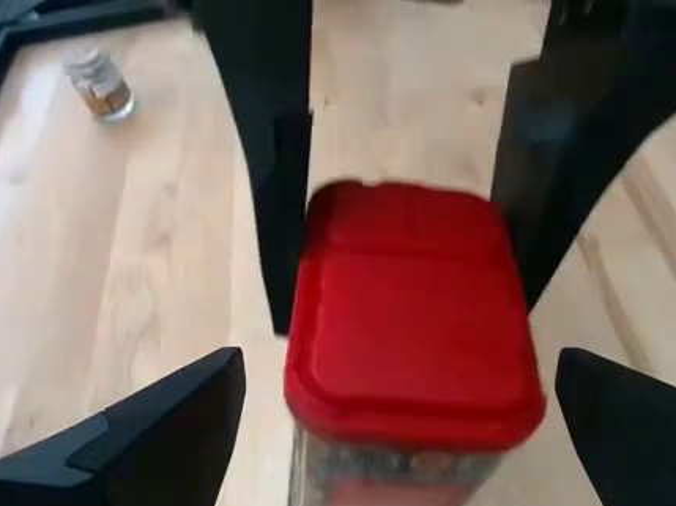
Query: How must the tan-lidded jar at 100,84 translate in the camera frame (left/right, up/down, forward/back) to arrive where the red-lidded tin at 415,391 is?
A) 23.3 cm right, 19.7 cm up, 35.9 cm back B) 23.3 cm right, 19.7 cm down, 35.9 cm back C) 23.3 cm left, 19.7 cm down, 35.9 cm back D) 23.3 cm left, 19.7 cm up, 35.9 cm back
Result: B) 23.3 cm right, 19.7 cm down, 35.9 cm back
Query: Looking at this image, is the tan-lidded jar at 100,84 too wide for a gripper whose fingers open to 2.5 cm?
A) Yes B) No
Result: A) Yes
